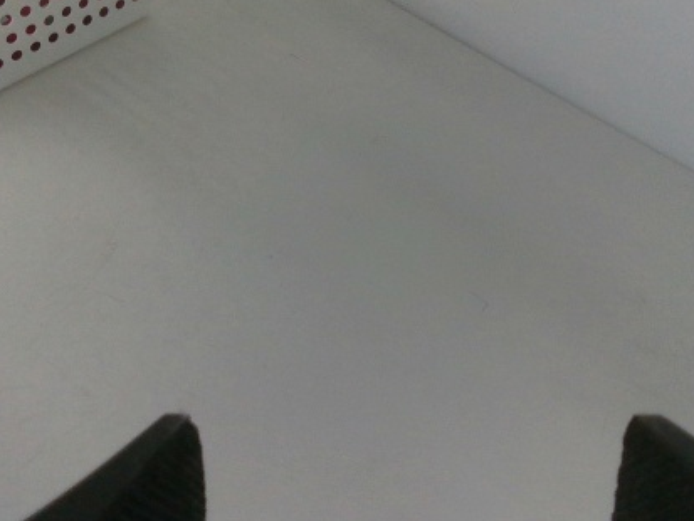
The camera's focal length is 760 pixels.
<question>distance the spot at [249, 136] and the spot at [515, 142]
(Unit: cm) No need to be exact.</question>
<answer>roughly 21 cm</answer>
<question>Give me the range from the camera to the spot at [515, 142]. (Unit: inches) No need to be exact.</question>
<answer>roughly 24 in</answer>
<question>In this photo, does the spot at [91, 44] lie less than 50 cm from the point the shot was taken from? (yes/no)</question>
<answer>no</answer>
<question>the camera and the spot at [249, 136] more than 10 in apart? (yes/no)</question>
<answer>yes</answer>
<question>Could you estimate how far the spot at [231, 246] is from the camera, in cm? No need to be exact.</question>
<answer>roughly 52 cm</answer>
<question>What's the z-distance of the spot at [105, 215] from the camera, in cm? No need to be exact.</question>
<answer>roughly 53 cm</answer>
